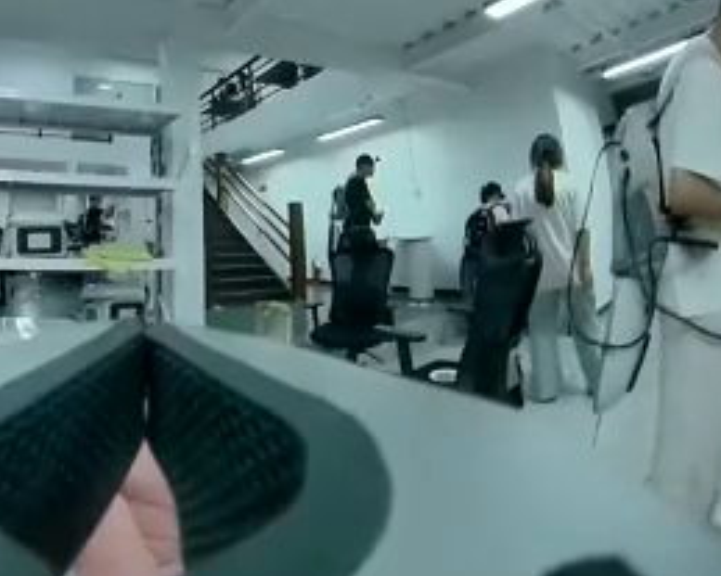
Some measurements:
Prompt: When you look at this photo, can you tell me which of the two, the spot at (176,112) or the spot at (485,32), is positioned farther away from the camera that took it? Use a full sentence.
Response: In this photo, of the spot at (176,112) and the spot at (485,32), the more distant one is the spot at (485,32).

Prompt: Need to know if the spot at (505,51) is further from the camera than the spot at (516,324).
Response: Yes.

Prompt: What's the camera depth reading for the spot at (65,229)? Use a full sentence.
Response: In this image, the depth of the spot at (65,229) is roughly 1.71 m.

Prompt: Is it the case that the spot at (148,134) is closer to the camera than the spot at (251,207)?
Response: Yes.

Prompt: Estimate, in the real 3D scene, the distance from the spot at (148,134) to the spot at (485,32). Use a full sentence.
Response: Going straight from the spot at (148,134) to the spot at (485,32) covers 3.01 m.

